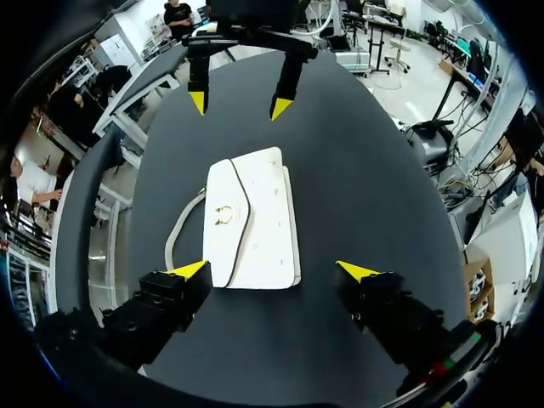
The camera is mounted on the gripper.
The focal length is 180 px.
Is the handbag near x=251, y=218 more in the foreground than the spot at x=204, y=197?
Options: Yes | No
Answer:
Yes
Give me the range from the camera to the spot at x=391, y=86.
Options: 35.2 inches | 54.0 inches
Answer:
54.0 inches
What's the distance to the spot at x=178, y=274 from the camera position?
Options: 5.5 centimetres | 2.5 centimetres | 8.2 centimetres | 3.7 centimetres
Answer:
8.2 centimetres
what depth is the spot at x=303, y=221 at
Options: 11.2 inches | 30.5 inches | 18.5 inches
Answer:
11.2 inches
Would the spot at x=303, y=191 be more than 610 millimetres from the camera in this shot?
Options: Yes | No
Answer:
No
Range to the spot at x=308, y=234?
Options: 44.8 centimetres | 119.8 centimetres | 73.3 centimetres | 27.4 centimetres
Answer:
27.4 centimetres
